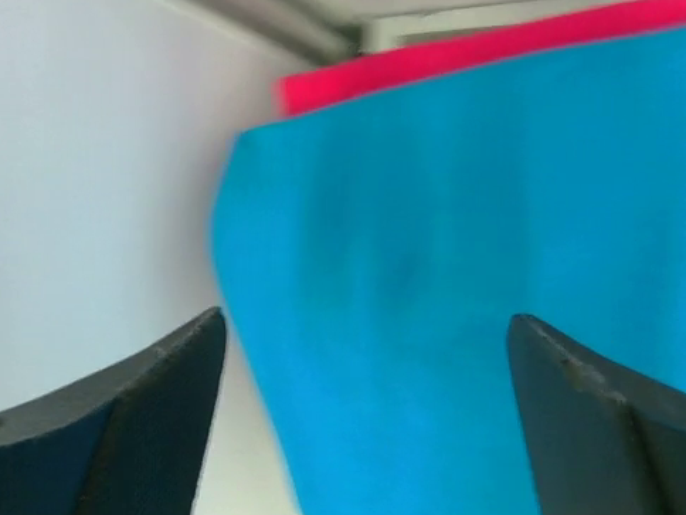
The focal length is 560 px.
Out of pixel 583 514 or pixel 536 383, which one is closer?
pixel 583 514

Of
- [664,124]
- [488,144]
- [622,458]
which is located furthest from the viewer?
[488,144]

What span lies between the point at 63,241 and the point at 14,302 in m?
0.03

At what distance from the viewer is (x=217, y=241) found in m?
0.27

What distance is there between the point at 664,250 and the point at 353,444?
15.6 centimetres

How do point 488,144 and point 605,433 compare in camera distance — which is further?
point 488,144

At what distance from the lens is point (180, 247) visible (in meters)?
0.25

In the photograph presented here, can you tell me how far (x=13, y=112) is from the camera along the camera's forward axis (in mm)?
187

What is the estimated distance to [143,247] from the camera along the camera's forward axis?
23.5cm

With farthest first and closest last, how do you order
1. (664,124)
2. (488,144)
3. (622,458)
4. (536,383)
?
(488,144)
(664,124)
(536,383)
(622,458)

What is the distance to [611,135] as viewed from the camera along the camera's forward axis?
0.19m

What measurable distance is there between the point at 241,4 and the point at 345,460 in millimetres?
218

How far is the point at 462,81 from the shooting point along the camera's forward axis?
211 millimetres

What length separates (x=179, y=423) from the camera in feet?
0.38

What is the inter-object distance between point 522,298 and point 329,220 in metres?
0.09

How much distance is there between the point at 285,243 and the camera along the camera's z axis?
0.26 metres

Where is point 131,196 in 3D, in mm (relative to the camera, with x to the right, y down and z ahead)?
(-84, -24, 228)

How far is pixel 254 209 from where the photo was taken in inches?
10.20

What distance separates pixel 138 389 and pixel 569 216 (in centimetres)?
15.8

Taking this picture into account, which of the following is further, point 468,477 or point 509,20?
point 509,20

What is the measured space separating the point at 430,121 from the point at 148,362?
15.0cm

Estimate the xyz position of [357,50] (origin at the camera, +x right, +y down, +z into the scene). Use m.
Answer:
(0.009, -0.123, 0.331)

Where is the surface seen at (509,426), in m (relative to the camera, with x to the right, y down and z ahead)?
(0.066, 0.067, 0.217)
